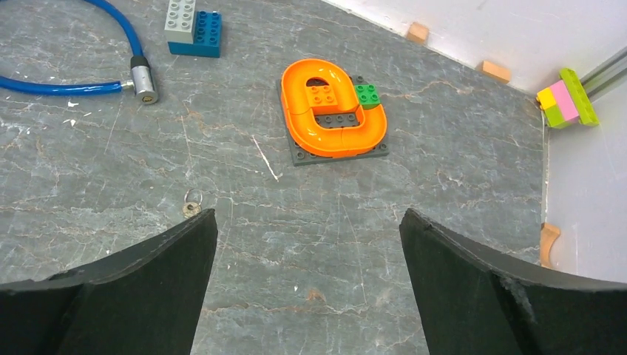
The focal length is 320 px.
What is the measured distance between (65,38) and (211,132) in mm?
226

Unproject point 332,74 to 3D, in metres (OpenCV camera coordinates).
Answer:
(0.027, -0.139, 0.425)

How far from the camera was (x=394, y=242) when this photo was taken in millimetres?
375

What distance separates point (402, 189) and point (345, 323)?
0.18 metres

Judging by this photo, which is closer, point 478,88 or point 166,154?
point 166,154

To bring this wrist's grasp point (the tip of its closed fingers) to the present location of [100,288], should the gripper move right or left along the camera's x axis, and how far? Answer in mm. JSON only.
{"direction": "left", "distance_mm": 43}

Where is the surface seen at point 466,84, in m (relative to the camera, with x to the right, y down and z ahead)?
(0.249, -0.151, 0.512)

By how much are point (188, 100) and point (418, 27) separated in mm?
389

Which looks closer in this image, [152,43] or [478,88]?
[152,43]

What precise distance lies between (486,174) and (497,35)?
0.775 ft

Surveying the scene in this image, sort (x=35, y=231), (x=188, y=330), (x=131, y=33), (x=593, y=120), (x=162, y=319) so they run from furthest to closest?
(x=593, y=120), (x=131, y=33), (x=35, y=231), (x=188, y=330), (x=162, y=319)

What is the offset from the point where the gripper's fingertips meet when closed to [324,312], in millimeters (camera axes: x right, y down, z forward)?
(14, 121, 178)

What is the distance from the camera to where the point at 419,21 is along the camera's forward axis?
0.53 m

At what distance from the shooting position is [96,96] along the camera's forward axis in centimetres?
37.8

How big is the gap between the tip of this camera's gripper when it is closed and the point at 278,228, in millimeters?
212

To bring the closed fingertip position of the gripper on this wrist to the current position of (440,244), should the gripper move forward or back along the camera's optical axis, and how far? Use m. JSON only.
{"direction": "back", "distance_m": 0.046}

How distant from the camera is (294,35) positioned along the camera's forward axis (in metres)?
0.48

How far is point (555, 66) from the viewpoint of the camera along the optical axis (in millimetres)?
509

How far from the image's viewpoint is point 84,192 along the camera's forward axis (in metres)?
0.33

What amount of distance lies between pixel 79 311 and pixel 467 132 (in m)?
0.50

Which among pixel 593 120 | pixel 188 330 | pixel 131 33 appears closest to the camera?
pixel 188 330

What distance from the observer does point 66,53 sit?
394 mm

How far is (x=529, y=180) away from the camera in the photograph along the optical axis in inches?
17.93

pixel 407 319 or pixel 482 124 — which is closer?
pixel 407 319

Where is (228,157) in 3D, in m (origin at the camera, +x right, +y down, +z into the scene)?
(-0.098, -0.025, 0.378)

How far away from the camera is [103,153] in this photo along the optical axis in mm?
351

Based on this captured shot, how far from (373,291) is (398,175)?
0.15 meters
